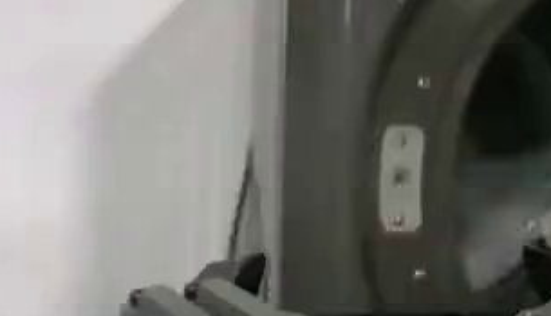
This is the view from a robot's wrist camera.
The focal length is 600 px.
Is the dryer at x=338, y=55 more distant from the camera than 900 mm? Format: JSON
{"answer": false}
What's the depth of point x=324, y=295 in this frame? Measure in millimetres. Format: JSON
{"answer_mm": 467}
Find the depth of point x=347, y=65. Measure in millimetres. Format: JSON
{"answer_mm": 456}
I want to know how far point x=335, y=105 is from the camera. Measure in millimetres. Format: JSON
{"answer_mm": 460}
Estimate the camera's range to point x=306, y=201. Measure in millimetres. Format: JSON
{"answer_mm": 466}
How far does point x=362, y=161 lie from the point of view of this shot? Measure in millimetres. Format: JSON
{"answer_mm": 462}
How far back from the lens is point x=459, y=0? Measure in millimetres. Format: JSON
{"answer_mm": 464}
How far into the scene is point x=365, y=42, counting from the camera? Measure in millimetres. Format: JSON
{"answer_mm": 454}
